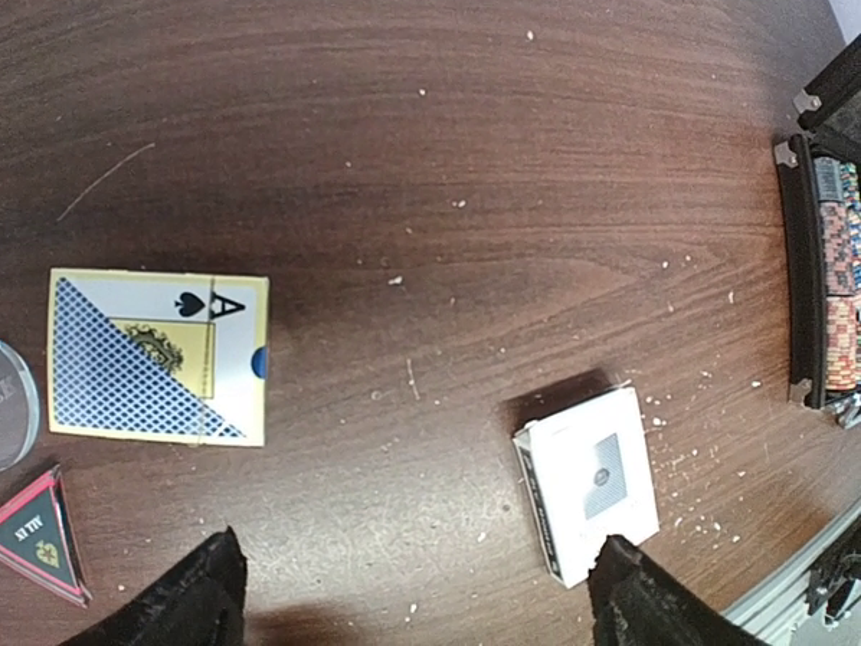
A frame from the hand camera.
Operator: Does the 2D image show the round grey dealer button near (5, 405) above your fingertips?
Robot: Yes.
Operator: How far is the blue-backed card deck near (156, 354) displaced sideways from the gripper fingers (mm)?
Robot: 99 mm to the left.
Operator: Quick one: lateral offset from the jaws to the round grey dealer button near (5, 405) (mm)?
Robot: Roughly 181 mm to the left.
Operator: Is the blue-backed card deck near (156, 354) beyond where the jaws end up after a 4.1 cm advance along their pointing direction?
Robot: Yes
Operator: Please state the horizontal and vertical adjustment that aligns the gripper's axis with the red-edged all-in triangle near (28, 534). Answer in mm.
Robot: Move 178 mm to the left and 71 mm down.
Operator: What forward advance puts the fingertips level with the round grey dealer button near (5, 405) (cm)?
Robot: About 6.3 cm.
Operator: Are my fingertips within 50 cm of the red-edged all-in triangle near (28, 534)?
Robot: Yes
